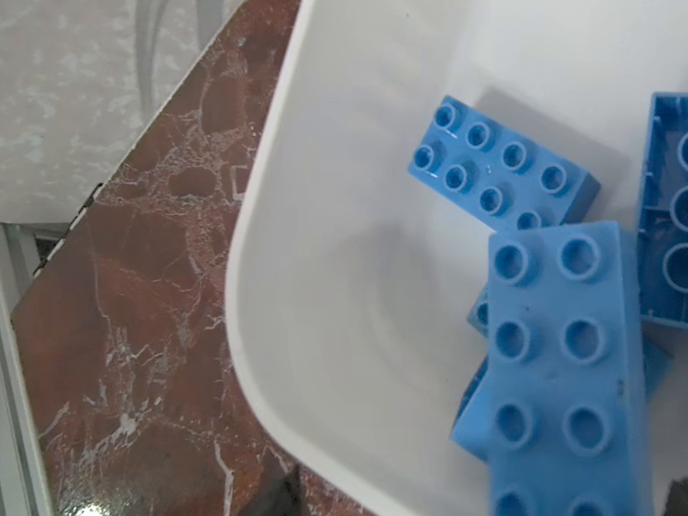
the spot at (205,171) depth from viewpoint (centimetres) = 31
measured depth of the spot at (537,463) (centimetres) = 11
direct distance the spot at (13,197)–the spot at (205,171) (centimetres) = 21
